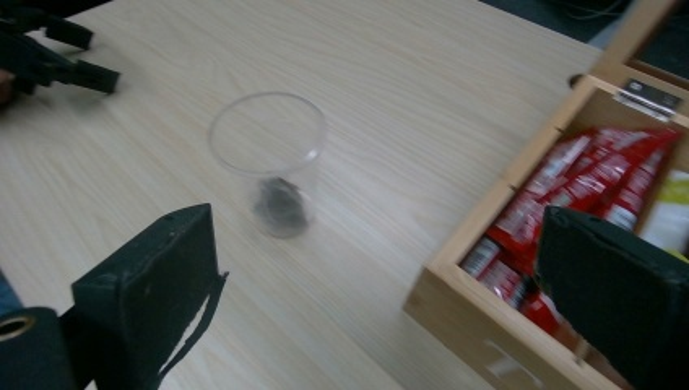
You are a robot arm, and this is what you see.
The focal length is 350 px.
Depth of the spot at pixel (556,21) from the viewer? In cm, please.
172 centimeters.

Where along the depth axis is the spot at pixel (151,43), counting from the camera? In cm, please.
42 centimeters.

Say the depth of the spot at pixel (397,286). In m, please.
0.26 meters.

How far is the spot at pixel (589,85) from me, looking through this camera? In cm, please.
28 centimeters.

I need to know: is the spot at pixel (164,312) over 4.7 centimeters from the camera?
Yes.

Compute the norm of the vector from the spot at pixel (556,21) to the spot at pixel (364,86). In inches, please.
72 inches.

